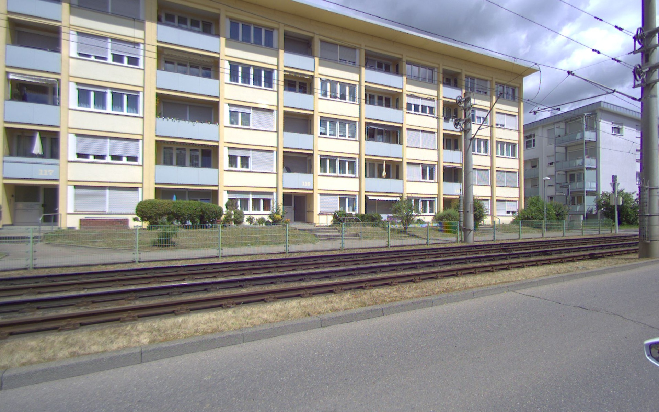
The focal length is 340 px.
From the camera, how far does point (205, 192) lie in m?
21.4

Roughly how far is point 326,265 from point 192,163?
14718 millimetres

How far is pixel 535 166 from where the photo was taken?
47.7 meters

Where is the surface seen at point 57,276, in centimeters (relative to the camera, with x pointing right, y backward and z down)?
(-684, -842, 164)

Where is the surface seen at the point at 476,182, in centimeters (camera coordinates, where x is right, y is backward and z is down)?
(1288, -3018, -227)

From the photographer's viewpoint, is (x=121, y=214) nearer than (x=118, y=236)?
No

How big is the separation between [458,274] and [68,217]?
760 inches

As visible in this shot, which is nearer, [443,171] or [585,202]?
[443,171]

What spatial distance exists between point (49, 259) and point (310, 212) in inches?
606

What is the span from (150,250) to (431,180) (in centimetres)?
2195

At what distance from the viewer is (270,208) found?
20.7 metres

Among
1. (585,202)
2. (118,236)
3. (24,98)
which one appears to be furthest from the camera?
(585,202)

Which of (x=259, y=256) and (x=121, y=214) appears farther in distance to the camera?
(x=121, y=214)

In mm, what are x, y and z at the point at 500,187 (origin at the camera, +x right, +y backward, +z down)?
(15690, -31503, -1824)

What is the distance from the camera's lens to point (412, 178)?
89.1 feet

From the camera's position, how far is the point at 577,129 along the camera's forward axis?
1574 inches

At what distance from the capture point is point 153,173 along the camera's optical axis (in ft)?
62.8

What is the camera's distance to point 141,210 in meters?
17.0

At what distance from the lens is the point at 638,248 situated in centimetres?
1164

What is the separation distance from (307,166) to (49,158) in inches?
570

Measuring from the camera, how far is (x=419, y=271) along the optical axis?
8469 mm

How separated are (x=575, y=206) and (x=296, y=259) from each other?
1641 inches

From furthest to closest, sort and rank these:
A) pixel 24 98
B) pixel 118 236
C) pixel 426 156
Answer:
pixel 426 156 > pixel 24 98 > pixel 118 236
